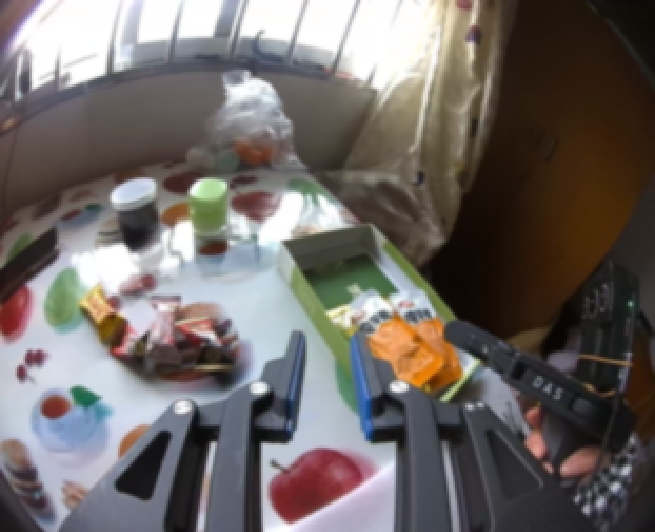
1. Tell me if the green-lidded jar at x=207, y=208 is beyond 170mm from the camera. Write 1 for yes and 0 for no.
1
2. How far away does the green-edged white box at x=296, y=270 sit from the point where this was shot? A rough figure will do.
263mm.
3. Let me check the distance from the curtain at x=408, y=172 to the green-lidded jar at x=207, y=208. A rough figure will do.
568mm.
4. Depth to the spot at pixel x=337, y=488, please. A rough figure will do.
157mm.
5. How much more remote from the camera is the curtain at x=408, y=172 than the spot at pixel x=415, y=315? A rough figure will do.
375mm.
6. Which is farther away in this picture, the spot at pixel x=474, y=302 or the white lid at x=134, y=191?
The spot at pixel x=474, y=302.
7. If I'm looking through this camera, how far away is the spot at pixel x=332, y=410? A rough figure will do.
207mm.
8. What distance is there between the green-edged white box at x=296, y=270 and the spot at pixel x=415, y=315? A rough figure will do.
142mm.
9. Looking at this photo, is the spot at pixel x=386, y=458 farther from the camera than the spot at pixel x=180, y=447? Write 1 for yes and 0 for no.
1
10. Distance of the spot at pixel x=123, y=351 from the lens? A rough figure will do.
168mm.
